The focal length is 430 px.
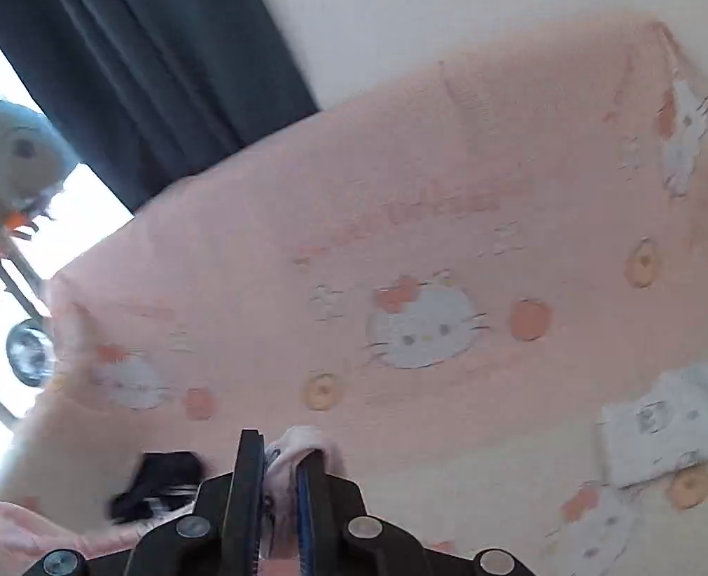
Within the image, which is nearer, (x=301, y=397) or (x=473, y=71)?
(x=473, y=71)

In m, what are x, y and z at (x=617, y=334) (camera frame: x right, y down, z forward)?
(0.363, 0.051, 0.504)

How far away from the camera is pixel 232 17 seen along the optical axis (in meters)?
0.56

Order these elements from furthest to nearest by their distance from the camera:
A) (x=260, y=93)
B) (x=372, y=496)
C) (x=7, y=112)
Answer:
(x=7, y=112)
(x=260, y=93)
(x=372, y=496)

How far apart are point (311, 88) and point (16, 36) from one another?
53.6 centimetres

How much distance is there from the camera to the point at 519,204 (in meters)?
0.60

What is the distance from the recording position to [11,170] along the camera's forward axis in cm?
87.2

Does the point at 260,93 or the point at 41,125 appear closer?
the point at 260,93

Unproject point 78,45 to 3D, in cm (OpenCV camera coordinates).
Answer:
(-44.5, -44.3, 54.3)

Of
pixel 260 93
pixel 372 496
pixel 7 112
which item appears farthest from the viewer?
pixel 7 112

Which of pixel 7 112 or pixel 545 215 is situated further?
pixel 7 112

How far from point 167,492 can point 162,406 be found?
0.748 feet

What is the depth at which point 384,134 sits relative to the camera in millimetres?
594

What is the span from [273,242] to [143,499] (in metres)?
0.49

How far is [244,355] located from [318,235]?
264 mm

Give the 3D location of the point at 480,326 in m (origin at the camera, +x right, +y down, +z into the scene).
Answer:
(0.192, 0.053, 0.625)

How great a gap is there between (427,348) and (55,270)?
78.8 centimetres

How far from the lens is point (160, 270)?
2.410 feet

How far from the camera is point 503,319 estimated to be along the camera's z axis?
616mm

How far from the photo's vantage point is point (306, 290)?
69.1 cm

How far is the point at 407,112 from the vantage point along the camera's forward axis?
0.58 m

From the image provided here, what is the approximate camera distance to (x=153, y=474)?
606mm

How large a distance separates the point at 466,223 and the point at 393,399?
0.28 m
